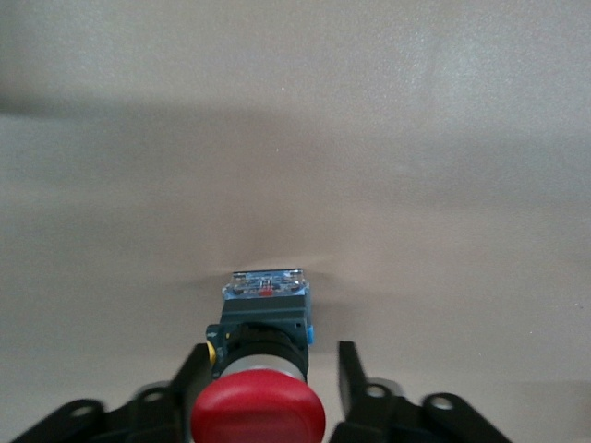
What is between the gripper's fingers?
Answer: A red push-button switch.
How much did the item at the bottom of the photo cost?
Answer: I can't tell its cost from the photo.
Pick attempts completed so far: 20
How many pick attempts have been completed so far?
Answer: 20 pick attempts.
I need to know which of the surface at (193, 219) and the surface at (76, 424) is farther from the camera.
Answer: the surface at (193, 219)
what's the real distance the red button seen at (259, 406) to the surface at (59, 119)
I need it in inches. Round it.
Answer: 5 inches
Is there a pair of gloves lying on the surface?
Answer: No, there are no gloves on the surface.
